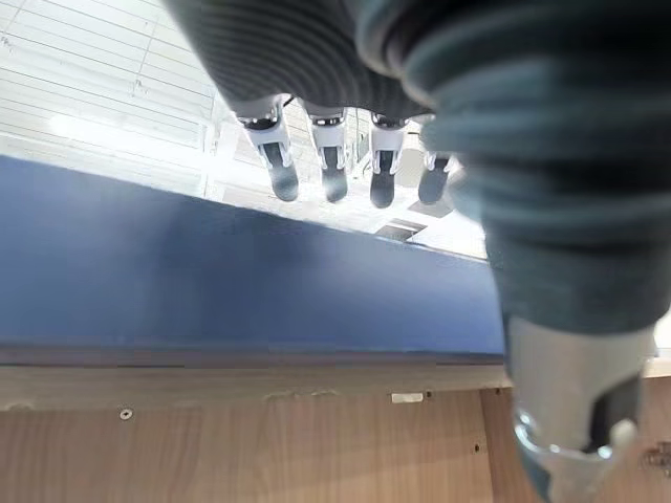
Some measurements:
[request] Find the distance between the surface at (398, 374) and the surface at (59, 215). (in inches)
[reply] 3.9 inches
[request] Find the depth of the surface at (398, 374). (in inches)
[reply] 4.4 inches
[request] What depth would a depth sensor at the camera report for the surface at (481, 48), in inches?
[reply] 1.9 inches
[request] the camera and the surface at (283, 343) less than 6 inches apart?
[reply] yep
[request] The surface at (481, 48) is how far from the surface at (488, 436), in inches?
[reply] 22.2 inches
